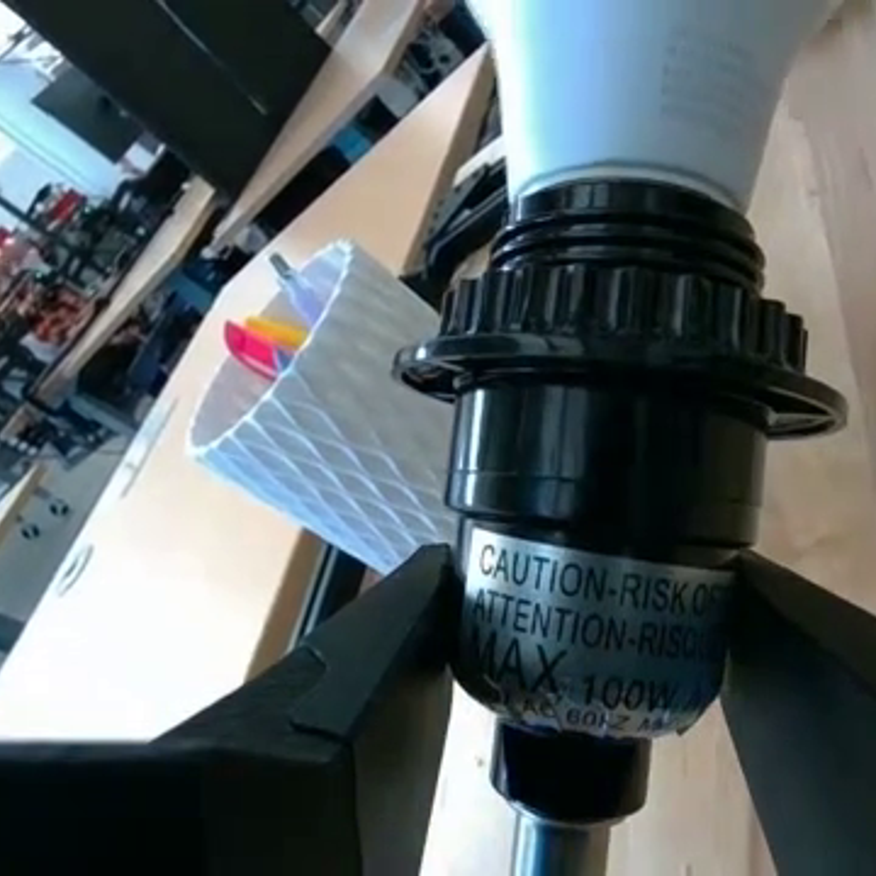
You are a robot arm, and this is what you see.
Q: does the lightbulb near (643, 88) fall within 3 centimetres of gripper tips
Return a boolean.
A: false
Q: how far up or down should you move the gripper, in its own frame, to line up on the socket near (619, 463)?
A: 2.6 centimetres up
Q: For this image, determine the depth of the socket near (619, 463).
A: approximately 7.9 centimetres
